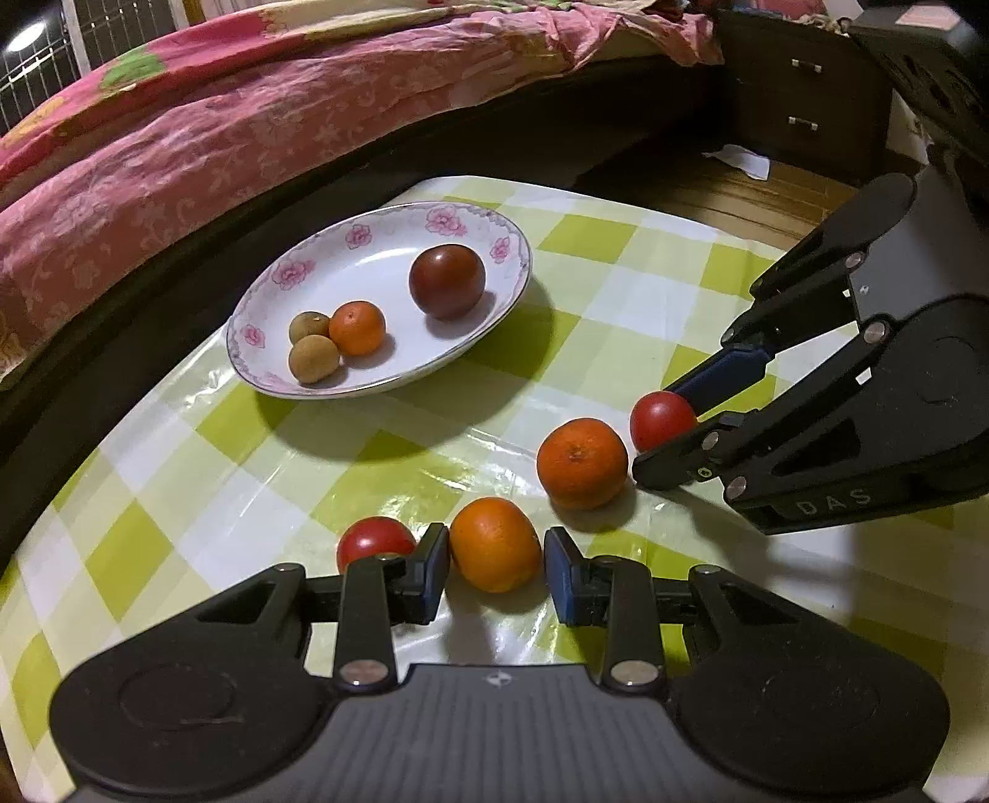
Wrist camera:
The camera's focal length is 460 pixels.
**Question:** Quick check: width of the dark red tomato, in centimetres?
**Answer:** 4.1

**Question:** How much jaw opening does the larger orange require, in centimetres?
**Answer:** 3.4

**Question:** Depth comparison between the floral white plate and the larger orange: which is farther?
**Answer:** floral white plate

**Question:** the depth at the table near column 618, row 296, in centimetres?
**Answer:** 25.4

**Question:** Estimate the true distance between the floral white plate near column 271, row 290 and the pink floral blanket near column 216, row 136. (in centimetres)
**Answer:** 13.3

